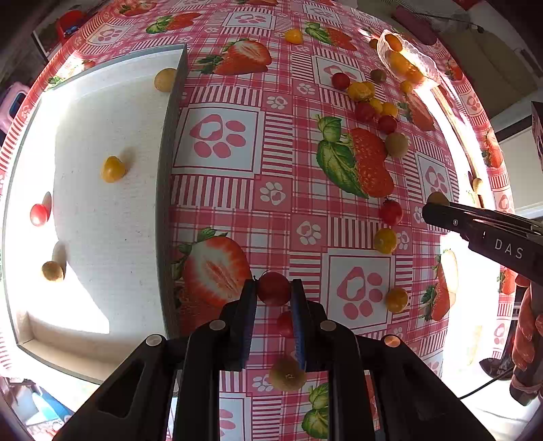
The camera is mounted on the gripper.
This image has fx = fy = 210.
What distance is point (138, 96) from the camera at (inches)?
About 5.6 inches.

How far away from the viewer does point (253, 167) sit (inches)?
About 6.2 inches.

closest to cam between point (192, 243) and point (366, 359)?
Point (366, 359).

